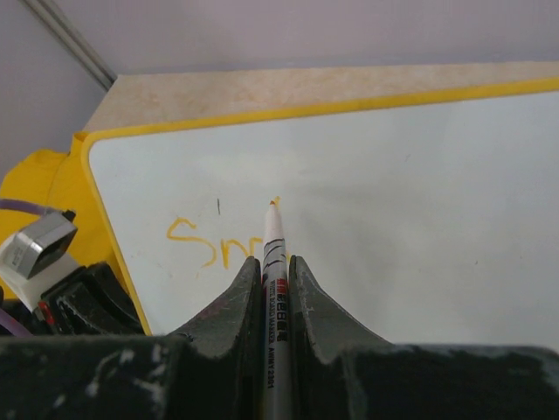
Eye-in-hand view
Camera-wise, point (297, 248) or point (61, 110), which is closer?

point (297, 248)

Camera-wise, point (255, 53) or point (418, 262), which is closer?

point (418, 262)

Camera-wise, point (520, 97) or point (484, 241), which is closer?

point (520, 97)

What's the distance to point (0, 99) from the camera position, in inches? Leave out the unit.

25.4

